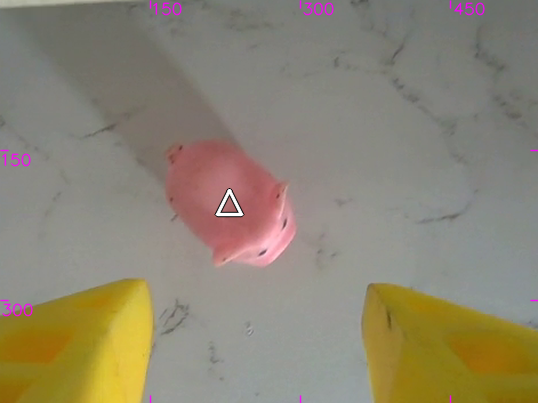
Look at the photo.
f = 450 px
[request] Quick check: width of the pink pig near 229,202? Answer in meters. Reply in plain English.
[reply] The real-world width of the pink pig near 229,202 is close to 0.031 meters.
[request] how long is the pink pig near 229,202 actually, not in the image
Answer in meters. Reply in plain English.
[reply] The real-world length of the pink pig near 229,202 comes to approximately 0.048 meters.
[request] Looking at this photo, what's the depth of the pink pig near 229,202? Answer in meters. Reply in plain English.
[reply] The range from the camera to the pink pig near 229,202 is 0.138 meters.
